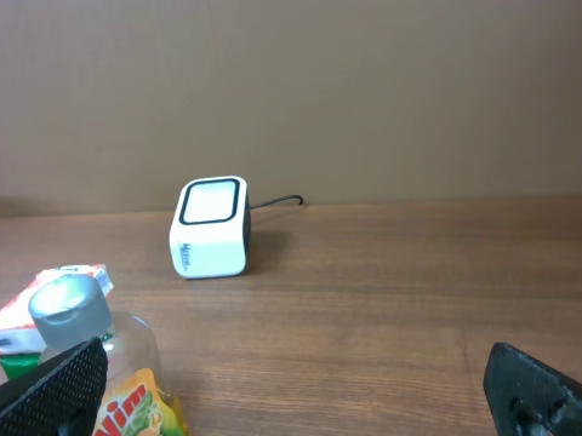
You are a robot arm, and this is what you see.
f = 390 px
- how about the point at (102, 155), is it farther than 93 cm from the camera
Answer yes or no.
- No.
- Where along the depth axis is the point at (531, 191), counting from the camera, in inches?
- Somewhere near 22.4 in.
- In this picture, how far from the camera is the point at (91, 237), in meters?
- I'd estimate 0.627 m.
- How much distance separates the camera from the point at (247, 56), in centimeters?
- 55.2 cm.
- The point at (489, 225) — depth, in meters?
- About 0.509 m.
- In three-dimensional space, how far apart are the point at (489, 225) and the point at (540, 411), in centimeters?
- It comes to 48.5 cm.
